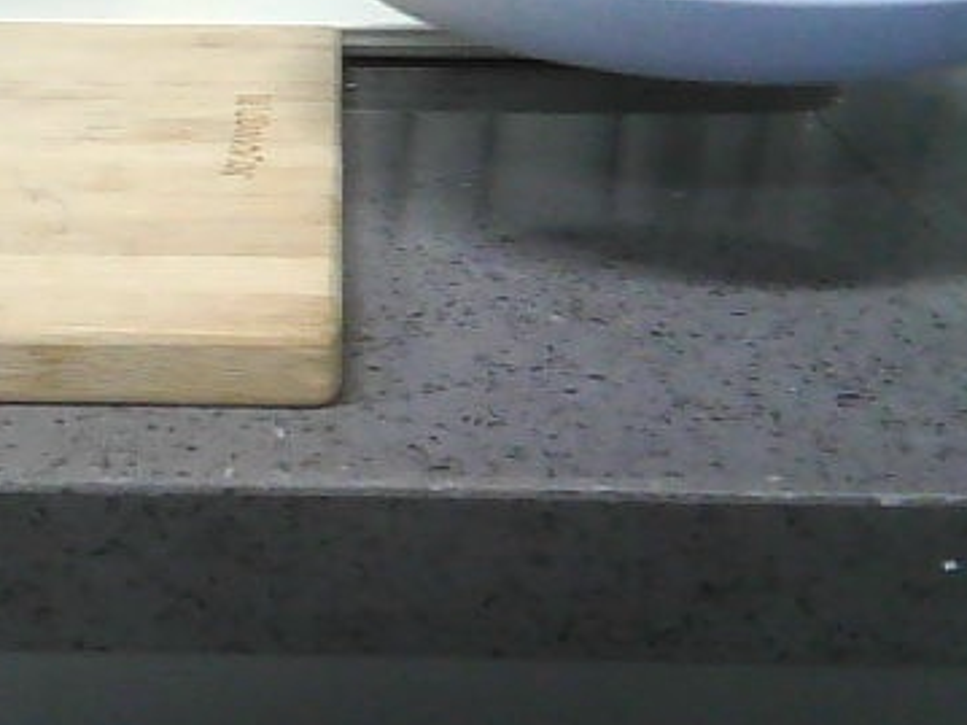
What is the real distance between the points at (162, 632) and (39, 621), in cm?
2.4
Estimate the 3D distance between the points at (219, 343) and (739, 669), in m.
0.132
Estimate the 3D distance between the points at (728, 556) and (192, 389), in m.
0.107
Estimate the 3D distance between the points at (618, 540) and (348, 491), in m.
0.051
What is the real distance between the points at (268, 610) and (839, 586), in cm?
10.7
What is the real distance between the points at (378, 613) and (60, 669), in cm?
7.6
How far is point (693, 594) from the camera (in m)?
0.250
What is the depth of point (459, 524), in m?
0.244
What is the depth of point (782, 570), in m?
0.247
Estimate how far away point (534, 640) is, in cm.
25.5
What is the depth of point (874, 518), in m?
0.242
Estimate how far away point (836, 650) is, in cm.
25.4
